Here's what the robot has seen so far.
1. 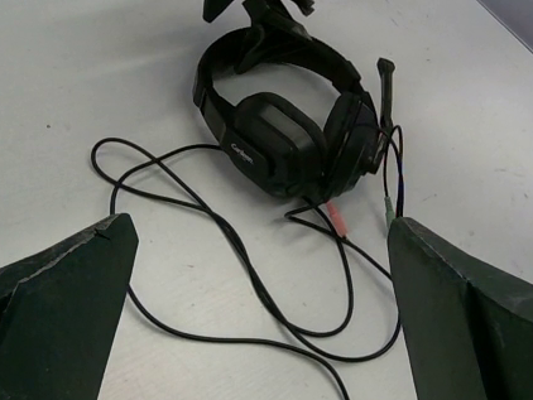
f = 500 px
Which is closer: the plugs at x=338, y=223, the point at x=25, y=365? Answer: Looks like the point at x=25, y=365.
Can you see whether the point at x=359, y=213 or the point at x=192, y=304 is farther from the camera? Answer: The point at x=359, y=213 is the farther one.
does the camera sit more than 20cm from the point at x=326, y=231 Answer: Yes.
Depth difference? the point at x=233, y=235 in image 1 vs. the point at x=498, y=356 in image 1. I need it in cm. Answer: Approximately 31.2cm.
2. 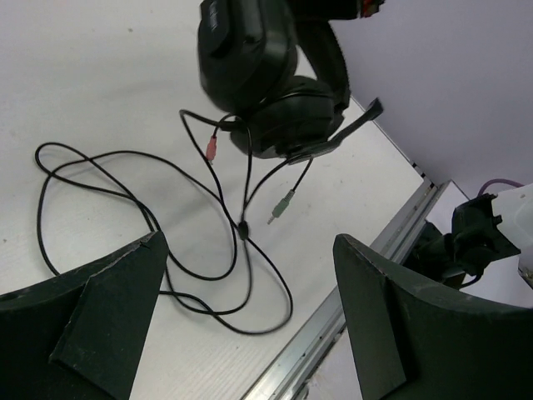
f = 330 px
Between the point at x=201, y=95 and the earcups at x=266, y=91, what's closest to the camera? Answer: That's the earcups at x=266, y=91.
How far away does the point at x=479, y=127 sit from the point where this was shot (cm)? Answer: About 65.1cm.
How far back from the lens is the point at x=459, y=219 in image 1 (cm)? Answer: 47.0cm from the camera.
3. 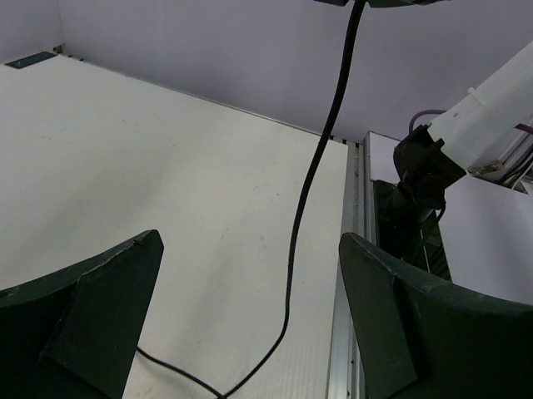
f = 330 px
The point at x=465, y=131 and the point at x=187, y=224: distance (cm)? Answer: About 36.2cm.
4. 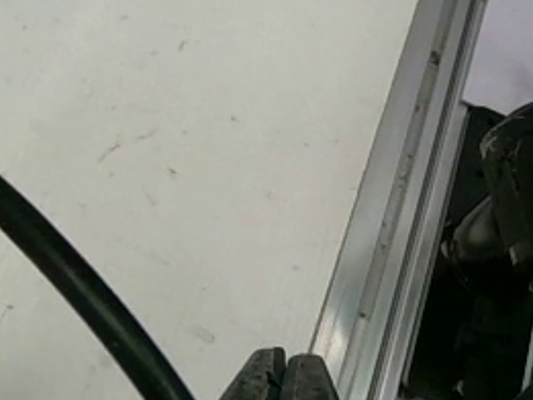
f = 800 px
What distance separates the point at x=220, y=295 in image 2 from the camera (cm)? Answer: 35.4cm from the camera.
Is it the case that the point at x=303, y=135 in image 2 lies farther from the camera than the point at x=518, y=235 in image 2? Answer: No.
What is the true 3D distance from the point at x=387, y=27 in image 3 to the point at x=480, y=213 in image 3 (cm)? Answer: approx 38.8cm
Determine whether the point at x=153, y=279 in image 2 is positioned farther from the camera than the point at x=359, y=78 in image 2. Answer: No.
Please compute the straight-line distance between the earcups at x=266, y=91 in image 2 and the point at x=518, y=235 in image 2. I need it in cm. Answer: Best guess: 38.9cm.
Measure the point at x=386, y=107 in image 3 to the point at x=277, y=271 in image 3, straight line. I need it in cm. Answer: Looks like 47.6cm.
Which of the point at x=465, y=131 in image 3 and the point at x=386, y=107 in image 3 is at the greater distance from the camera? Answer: The point at x=386, y=107 in image 3 is deeper.
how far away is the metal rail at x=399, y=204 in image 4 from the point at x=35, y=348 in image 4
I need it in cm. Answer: Around 22.7cm.
